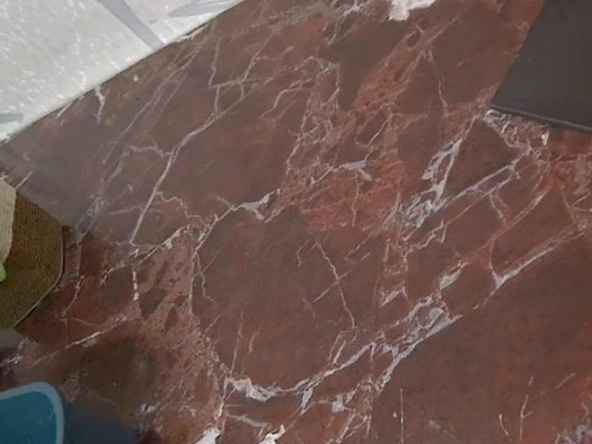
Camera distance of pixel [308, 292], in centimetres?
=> 36.6 centimetres
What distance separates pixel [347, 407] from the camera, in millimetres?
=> 312 millimetres
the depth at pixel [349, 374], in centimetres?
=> 31.9 centimetres
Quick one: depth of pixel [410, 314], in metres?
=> 0.309 metres
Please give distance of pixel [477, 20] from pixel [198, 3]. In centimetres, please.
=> 34.7 centimetres
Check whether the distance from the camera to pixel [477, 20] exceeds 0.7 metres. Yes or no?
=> No
